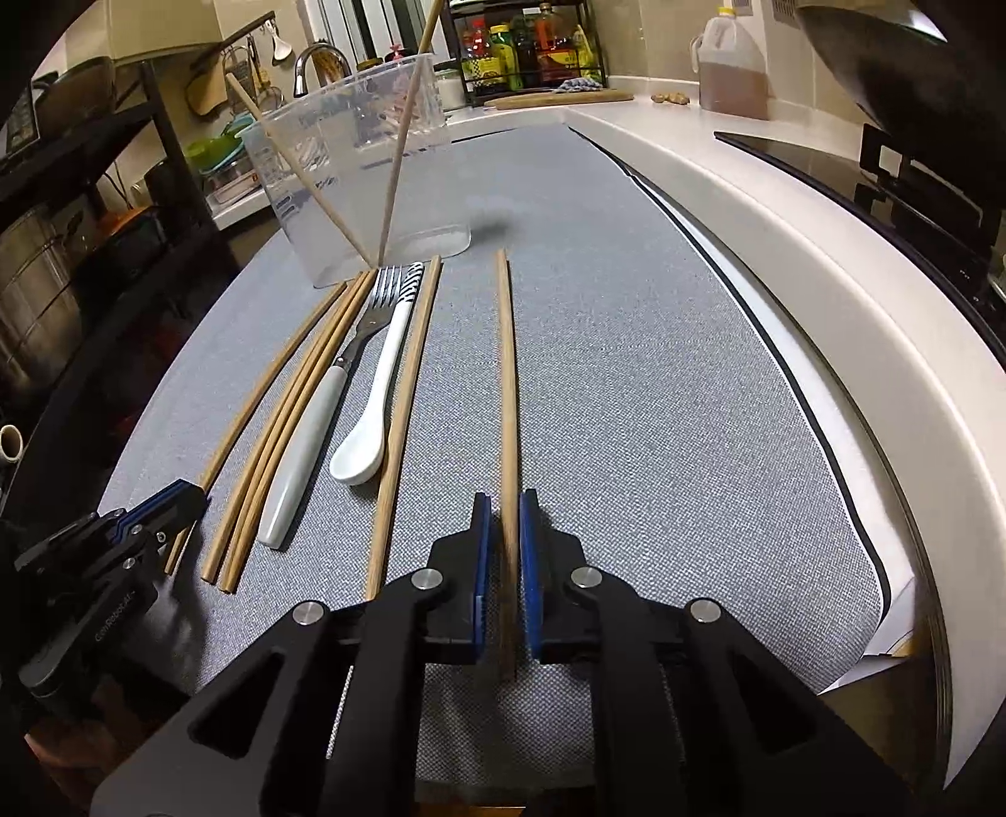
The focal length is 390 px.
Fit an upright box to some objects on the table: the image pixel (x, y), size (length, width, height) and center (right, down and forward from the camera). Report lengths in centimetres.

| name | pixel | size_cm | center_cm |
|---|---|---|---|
| fork with white handle | [358, 457] | [9.5, 2.1, 1.5] | [-4.8, -0.5, 16.8] |

